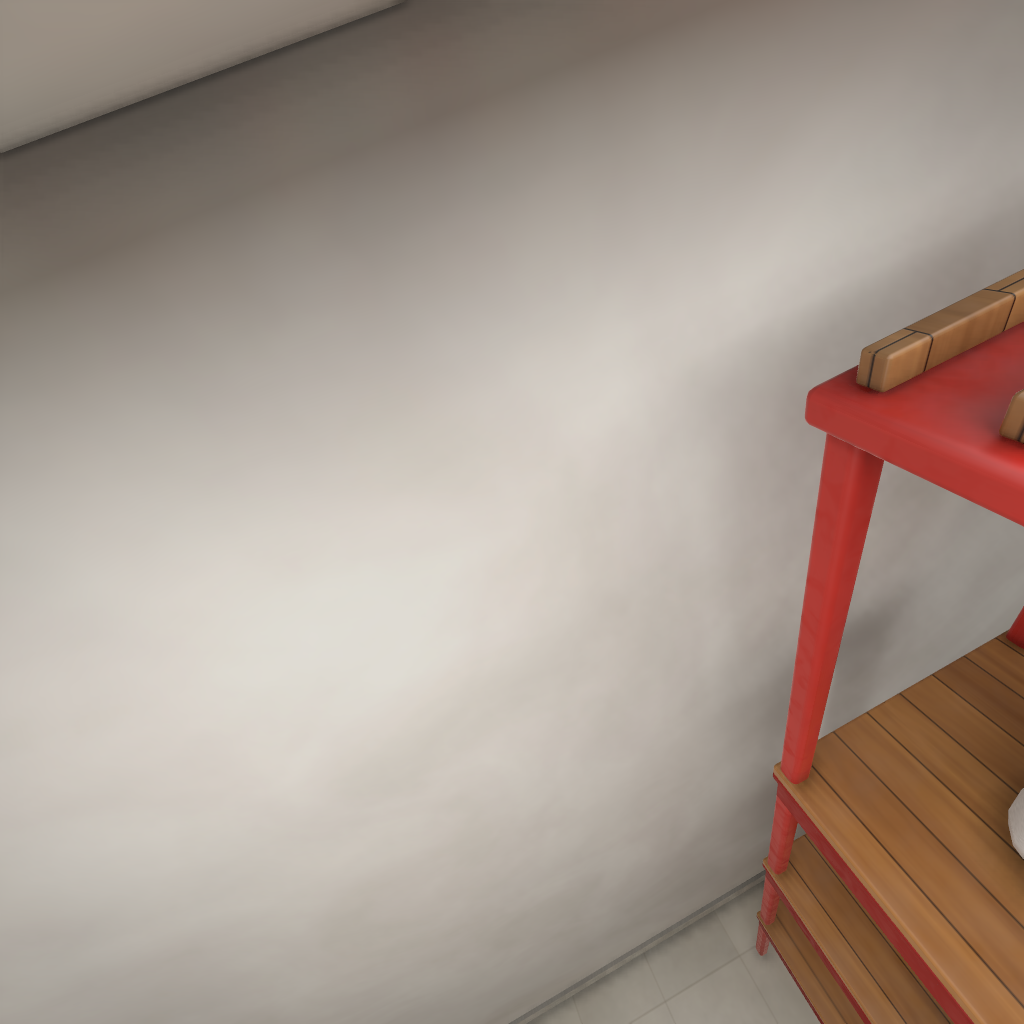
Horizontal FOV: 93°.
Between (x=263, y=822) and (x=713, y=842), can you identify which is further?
(x=713, y=842)

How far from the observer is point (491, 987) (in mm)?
1372

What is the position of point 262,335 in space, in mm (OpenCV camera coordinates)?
(-166, -117, 320)

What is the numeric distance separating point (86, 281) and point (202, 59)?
13.8 centimetres

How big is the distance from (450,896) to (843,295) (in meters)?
1.14

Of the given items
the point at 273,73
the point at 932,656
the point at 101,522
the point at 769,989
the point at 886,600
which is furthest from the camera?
the point at 769,989

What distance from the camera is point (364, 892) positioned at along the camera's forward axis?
0.79 metres

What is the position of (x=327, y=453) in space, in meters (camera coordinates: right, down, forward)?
(-0.145, -0.046, 0.378)

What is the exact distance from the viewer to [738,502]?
585 mm

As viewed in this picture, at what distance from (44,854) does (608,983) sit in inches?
80.08

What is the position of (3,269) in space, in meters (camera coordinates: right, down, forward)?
(-0.276, -0.132, 0.261)

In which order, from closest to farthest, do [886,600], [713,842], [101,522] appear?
1. [101,522]
2. [886,600]
3. [713,842]

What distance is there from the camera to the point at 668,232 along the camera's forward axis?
1.236 feet

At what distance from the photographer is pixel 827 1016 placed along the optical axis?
1.19 metres

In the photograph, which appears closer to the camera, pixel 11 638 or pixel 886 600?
pixel 11 638

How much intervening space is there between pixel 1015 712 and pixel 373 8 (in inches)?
40.40

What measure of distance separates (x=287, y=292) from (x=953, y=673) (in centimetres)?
98.5

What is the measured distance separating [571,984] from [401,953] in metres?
1.14

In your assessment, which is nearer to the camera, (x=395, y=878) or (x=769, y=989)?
(x=395, y=878)

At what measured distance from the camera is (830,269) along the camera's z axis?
448 mm

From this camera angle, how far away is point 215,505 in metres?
0.37

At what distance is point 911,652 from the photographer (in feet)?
3.54

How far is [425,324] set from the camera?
35.1 cm
